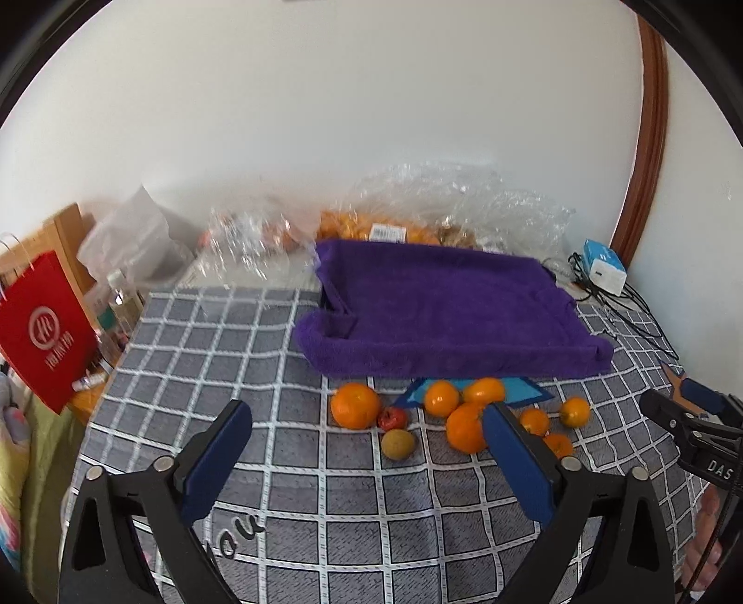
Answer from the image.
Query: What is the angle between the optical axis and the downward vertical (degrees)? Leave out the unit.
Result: 53
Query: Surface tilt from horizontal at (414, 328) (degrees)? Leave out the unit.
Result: 2
